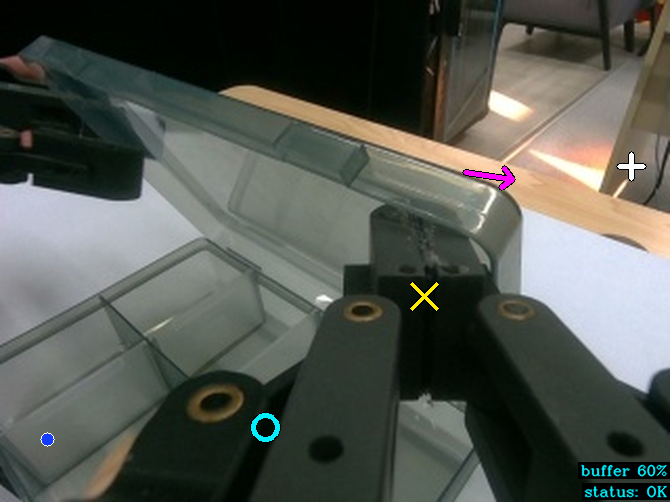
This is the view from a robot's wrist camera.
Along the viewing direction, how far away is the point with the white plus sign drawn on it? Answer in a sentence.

In camera coordinates, the point with the white plus sign drawn on it has a depth of 153.7 cm.

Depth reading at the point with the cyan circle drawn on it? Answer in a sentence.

The distance from the camera to the point with the cyan circle drawn on it comes out to 5.9 cm.

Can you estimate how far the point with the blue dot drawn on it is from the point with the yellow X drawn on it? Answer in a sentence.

The distance from the point with the yellow X drawn on it to the point with the blue dot drawn on it is 19.4 cm.

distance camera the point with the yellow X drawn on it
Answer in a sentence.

The camera depth at the point with the yellow X drawn on it is 8.1 cm.

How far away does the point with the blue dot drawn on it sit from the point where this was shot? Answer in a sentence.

From the lens, the point with the blue dot drawn on it is about 20.1 cm away.

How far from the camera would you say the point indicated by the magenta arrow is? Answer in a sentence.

The camera sees the point indicated by the magenta arrow at a depth of 43.9 cm.

